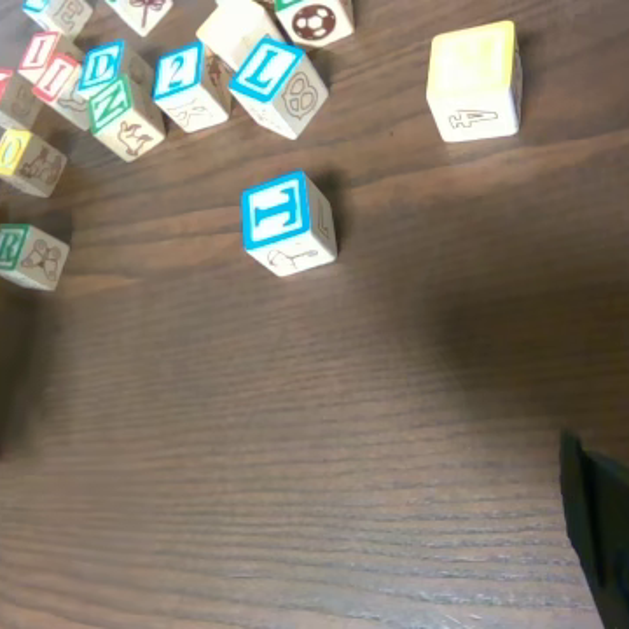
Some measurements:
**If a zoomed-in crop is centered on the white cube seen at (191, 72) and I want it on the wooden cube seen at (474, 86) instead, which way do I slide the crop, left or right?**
right

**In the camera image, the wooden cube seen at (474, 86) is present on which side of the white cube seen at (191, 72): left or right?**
right

